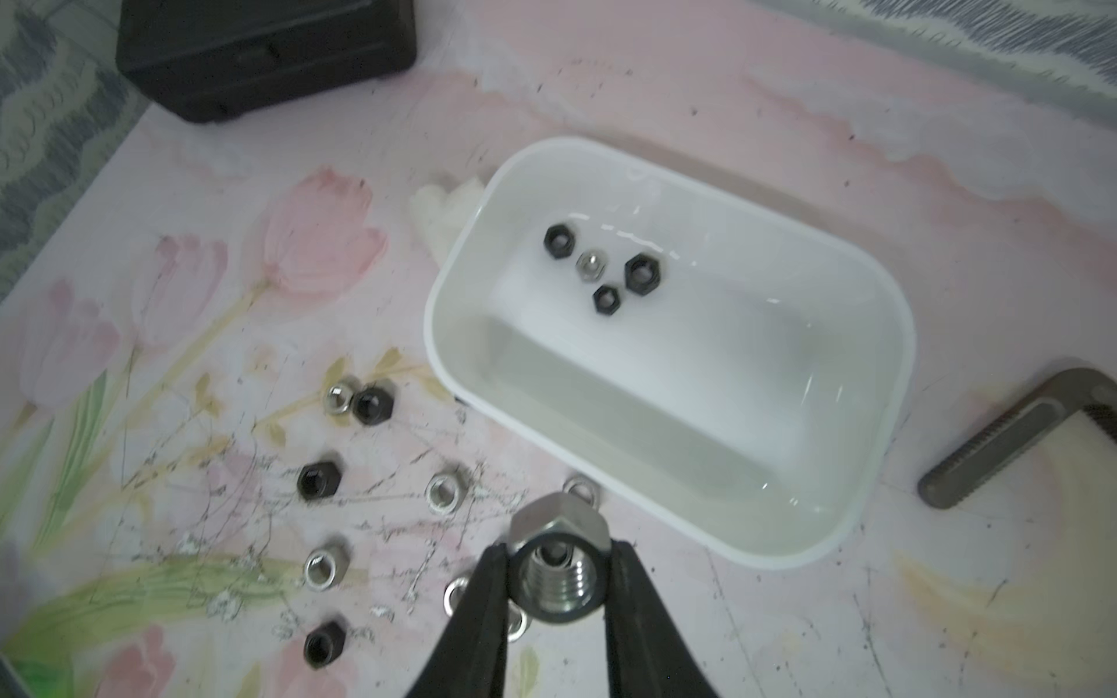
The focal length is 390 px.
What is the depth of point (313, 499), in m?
0.272
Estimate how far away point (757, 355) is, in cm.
26.3
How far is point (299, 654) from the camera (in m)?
0.263
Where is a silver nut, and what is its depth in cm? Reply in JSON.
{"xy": [558, 520], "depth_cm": 9.1}
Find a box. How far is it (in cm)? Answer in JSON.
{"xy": [665, 376], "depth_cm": 26.9}
